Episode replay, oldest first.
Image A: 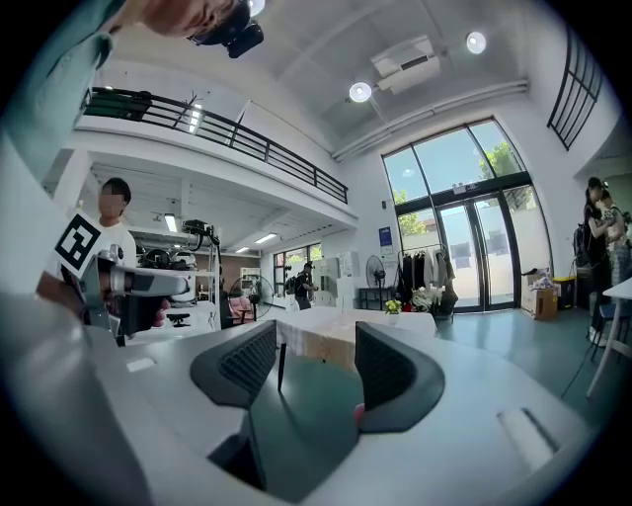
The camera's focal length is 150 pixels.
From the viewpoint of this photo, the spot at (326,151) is 13.4 ft away.
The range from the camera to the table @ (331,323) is 3.3 ft.
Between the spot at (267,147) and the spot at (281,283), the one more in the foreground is the spot at (267,147).
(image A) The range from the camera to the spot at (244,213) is 10.5 ft.
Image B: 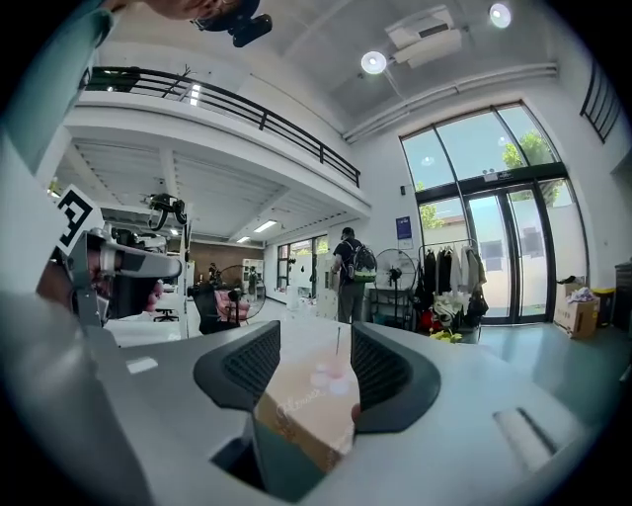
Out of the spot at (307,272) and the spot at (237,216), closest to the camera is the spot at (237,216).
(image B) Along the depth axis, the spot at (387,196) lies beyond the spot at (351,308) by 3.5 ft.
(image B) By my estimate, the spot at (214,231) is 17.1 ft from the camera.
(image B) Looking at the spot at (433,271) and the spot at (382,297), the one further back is the spot at (382,297).
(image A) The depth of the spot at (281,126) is 9.6 ft.
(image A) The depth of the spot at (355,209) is 13.2 ft.
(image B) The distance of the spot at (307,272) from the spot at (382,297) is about 9.4 ft.
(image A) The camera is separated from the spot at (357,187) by 13.3 ft.
